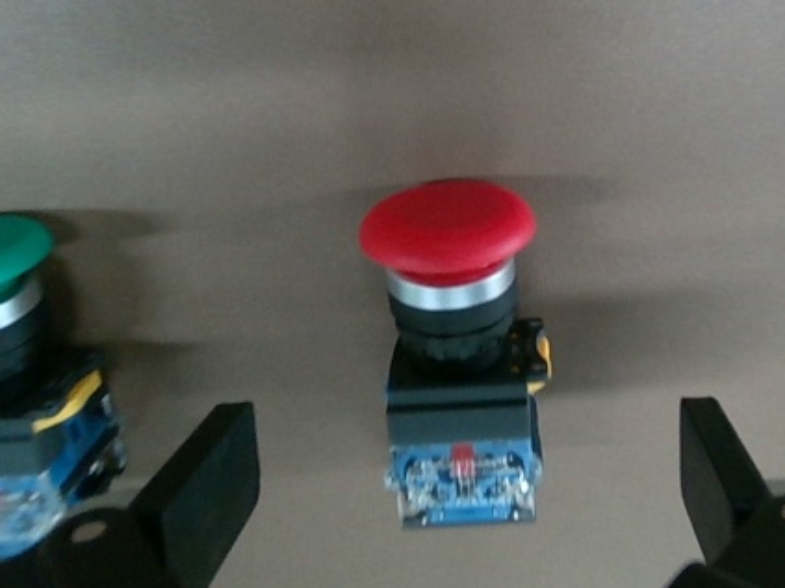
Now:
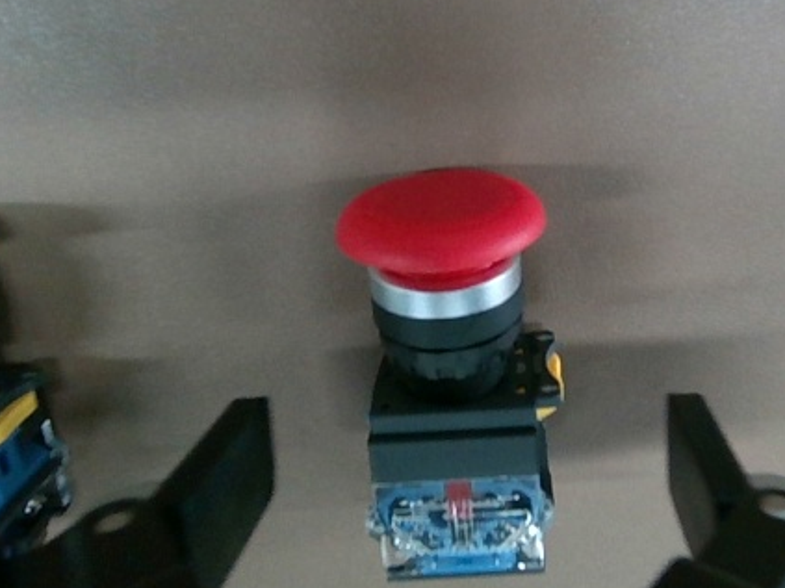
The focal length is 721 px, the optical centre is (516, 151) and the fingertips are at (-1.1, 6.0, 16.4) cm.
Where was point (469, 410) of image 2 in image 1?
[471, 386]
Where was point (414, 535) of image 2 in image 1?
[425, 490]
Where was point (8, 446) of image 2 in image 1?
[78, 417]
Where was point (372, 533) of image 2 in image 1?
[389, 489]
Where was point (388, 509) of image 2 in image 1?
[403, 468]
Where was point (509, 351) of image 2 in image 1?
[505, 336]
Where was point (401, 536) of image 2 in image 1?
[414, 492]
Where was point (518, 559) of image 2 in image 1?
[513, 510]
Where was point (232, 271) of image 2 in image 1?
[266, 266]
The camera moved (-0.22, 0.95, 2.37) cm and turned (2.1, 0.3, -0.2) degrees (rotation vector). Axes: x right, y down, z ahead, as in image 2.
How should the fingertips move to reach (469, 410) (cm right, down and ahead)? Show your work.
Match in image 1: (471, 386)
Lens distortion: small
Corrected for the turn = (471, 386) rotated by (-2.1, -0.3, 0.2) degrees = (466, 416)
Disparity in y = 416 - 410 = 6 px, too small to triangulate
Depth ≈ 14.1 cm
Right of the camera = (x - centre x) · depth / focal length = (469 - 516) · 14.1 / 721 = -0.9 cm
Down from the camera = (y - centre y) · depth / focal length = (410 - 151) · 14.1 / 721 = 5.1 cm
Offset = (right, down, depth) - fingertips = (-0.9, 5.1, 14.1) - (-1.1, 6.0, 16.4) = (0.2, -0.9, -2.3) cm
If I closed now, would that point be between the fingertips? maybe
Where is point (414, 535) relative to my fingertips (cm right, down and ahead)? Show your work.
Match in image 1: (425, 490)
Lens distortion: small, but the point shifts too little to triangulate reliably
Depth ≈ 14.6 cm
Right of the camera = (x - centre x) · depth / focal length = (414 - 516) · 14.6 / 721 = -2.1 cm
Down from the camera = (y - centre y) · depth / focal length = (535 - 151) · 14.6 / 721 = 7.8 cm
Offset = (right, down, depth) - fingertips = (-2.1, 7.8, 14.6) - (-1.1, 6.0, 16.4) = (-1.0, 1.8, -1.8) cm
If I closed now, would that point be between the fingertips? maybe
